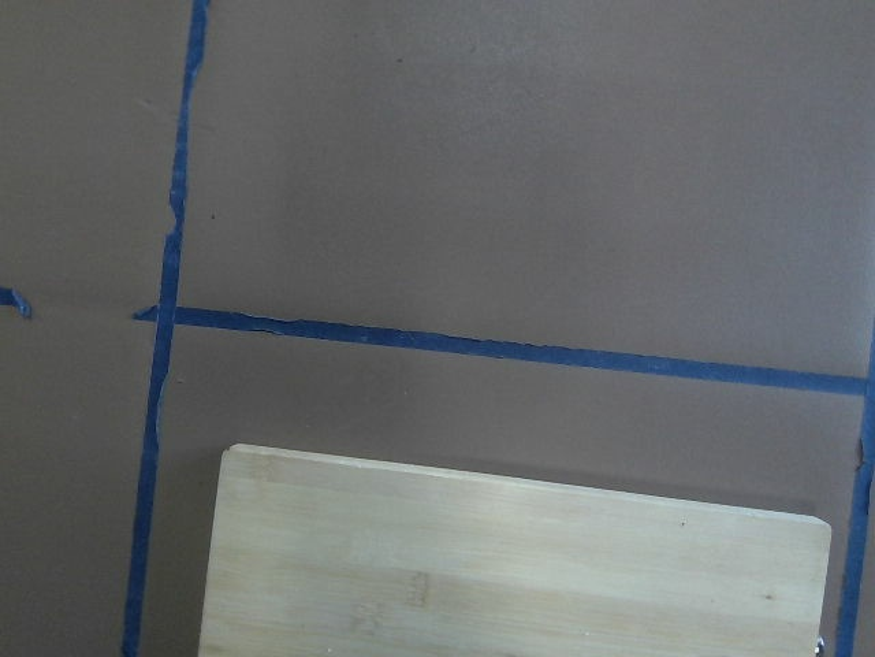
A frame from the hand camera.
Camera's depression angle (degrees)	89
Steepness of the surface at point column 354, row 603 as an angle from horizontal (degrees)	1
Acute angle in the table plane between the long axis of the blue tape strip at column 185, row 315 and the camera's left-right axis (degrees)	6
